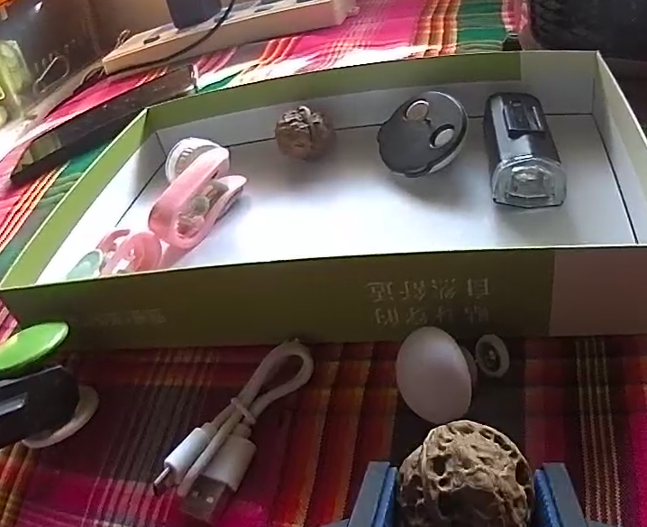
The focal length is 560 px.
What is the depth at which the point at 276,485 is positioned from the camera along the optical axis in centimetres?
14.4

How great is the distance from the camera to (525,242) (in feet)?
0.611

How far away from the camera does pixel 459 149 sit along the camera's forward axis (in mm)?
218

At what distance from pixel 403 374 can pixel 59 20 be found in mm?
683

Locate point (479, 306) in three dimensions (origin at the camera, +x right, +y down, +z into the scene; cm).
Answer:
(4.3, 1.2, 14.8)

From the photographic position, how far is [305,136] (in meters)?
0.251

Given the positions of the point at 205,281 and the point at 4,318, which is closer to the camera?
the point at 205,281

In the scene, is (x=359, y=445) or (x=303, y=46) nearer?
(x=359, y=445)

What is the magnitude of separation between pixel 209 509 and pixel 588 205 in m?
0.168

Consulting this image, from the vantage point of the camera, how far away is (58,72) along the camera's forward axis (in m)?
0.622

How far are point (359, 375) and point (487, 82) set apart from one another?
6.27 inches

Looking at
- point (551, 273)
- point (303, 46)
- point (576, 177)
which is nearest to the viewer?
point (551, 273)

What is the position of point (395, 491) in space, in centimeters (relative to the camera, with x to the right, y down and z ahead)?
(1.3, 4.6, 10.5)

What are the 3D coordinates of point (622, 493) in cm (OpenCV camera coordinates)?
(7.2, 5.6, 11.3)

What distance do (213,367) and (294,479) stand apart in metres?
0.055

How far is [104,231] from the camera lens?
26.4 centimetres

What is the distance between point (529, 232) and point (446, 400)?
0.086 meters

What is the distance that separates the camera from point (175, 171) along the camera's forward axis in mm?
255

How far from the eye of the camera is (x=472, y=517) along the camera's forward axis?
92 millimetres

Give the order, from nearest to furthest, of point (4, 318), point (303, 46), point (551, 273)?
point (551, 273), point (4, 318), point (303, 46)

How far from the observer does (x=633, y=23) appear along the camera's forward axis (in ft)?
0.790

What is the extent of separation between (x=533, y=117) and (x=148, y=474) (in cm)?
19.5

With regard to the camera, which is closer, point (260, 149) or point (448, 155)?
point (448, 155)
